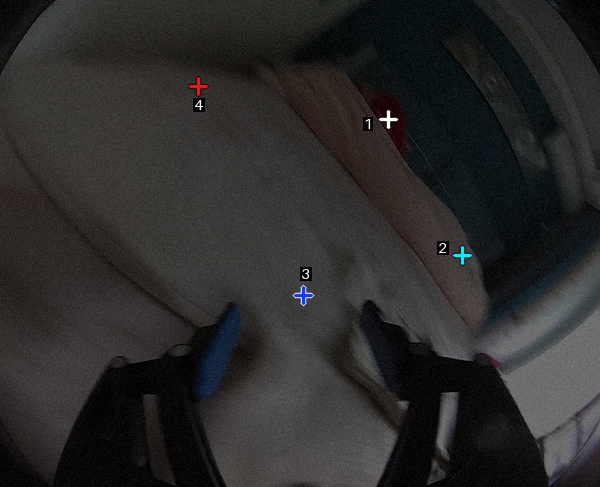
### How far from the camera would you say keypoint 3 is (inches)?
8.6 inches

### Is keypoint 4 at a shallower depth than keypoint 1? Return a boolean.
True

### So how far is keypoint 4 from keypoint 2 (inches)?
55.9 inches

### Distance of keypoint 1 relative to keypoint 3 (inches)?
43.5 inches

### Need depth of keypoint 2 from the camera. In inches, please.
43.4 inches

